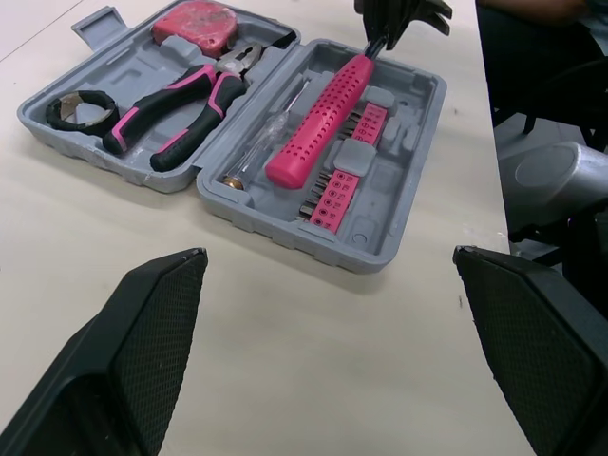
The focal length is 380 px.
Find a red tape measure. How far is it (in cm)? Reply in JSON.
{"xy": [195, 19], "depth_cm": 30.7}
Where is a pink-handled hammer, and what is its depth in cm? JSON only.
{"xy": [318, 118], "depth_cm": 21.7}
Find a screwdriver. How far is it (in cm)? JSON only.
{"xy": [276, 128], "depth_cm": 24.9}
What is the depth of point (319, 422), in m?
0.164
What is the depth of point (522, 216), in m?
0.403
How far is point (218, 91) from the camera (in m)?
0.258
